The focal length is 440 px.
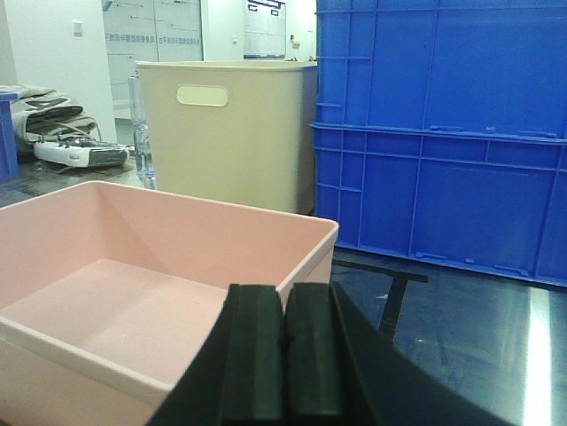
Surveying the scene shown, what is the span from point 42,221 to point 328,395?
0.489m

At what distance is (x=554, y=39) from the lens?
17.13 inches

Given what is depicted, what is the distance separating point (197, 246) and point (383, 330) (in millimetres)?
217

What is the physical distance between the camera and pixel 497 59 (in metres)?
0.461

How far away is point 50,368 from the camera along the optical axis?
254 millimetres

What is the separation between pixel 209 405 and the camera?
0.225 feet

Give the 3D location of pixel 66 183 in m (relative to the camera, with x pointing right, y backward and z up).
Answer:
(-0.422, -0.881, 0.032)

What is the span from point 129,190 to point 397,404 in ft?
1.637

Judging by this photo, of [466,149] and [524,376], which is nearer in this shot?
[524,376]

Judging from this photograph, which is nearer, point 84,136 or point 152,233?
point 152,233

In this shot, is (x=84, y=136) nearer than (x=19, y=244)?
No

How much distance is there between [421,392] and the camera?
0.226 feet

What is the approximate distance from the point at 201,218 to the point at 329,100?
0.215 metres

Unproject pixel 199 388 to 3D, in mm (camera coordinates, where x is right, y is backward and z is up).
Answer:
(-13, -73, -31)

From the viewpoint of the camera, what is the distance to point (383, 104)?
52.2 cm

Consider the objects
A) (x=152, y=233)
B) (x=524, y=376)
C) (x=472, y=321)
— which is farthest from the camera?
(x=152, y=233)

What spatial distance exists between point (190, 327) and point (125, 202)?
0.184 m

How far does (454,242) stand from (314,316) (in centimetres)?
48.5

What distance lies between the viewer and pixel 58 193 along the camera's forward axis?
0.498 metres

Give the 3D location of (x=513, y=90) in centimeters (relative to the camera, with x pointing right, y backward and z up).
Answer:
(24.4, -46.4, 11.4)

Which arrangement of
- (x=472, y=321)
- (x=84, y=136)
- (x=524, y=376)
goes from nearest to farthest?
(x=524, y=376) → (x=472, y=321) → (x=84, y=136)

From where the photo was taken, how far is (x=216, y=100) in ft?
1.892

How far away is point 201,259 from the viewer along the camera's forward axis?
0.496 m
